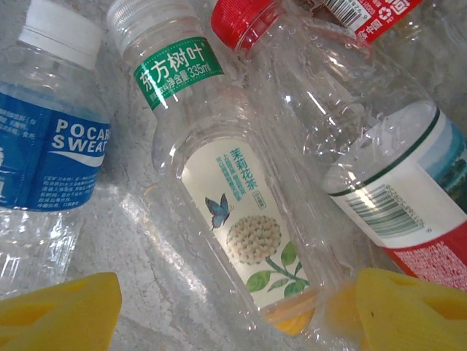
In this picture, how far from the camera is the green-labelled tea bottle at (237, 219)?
12.0cm.
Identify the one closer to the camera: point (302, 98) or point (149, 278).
Point (302, 98).
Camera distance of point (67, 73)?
13.0cm.
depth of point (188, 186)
12.0cm.
